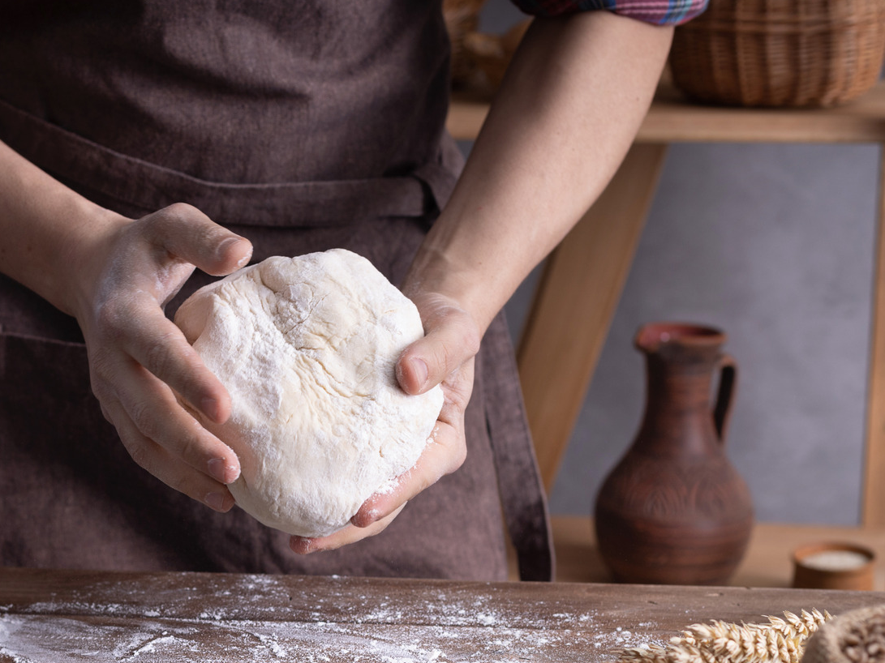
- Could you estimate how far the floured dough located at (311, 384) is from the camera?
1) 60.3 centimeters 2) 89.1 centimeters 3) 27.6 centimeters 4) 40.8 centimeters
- 2
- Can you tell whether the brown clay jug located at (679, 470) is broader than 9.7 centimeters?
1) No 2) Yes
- 2
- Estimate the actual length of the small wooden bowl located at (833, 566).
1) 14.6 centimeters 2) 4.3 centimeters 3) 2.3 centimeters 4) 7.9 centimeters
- 4
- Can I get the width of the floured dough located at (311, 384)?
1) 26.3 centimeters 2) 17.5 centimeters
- 2
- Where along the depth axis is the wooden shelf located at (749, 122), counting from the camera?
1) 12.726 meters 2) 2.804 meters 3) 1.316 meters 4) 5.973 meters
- 3
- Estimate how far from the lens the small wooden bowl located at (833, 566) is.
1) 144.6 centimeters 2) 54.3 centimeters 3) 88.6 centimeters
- 1
